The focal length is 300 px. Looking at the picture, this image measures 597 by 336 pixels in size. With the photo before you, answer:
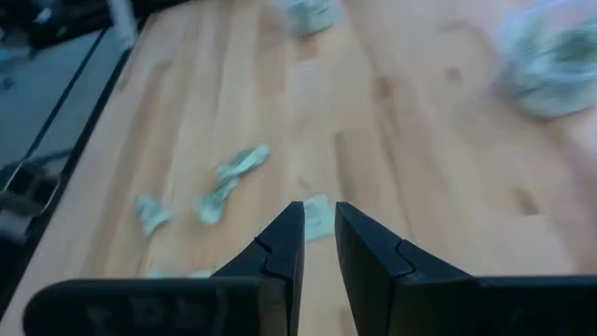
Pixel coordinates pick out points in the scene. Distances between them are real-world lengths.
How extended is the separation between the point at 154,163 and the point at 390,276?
0.327 metres

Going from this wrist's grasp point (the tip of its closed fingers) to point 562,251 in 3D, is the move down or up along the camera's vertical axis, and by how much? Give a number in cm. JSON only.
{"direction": "down", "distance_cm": 3.5}

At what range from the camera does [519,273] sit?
18.7cm

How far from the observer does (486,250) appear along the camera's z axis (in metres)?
0.199

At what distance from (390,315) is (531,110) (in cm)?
26.0

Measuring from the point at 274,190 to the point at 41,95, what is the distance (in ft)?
9.614

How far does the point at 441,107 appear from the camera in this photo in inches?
10.86

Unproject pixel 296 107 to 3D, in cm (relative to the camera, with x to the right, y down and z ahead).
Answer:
(0.1, -6.2, 32.8)

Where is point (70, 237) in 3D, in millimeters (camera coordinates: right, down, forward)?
(-229, 73, 306)

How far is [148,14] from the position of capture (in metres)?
0.596

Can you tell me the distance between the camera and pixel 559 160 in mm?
220

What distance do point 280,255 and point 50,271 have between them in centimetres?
32.9

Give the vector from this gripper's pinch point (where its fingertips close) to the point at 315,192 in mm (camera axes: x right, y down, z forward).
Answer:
(7, 5, 151)

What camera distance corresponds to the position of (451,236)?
0.690 feet

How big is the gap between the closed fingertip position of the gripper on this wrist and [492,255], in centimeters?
15.2

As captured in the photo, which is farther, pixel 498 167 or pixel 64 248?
pixel 64 248

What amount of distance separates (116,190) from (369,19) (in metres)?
0.365

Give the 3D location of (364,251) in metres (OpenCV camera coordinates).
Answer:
(0.018, 0.022, 0.078)

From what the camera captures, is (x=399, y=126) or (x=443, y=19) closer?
(x=399, y=126)

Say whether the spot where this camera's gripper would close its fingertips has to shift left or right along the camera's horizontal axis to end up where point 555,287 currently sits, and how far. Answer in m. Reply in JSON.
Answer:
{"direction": "right", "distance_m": 0.020}

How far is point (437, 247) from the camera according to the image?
0.684ft

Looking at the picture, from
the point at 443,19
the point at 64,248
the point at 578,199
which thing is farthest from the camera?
the point at 443,19

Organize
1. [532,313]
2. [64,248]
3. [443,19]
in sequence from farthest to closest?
[443,19] → [64,248] → [532,313]

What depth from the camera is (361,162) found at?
0.265 meters

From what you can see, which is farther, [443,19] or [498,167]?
[443,19]

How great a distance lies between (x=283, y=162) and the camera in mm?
289

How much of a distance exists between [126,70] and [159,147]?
220 mm
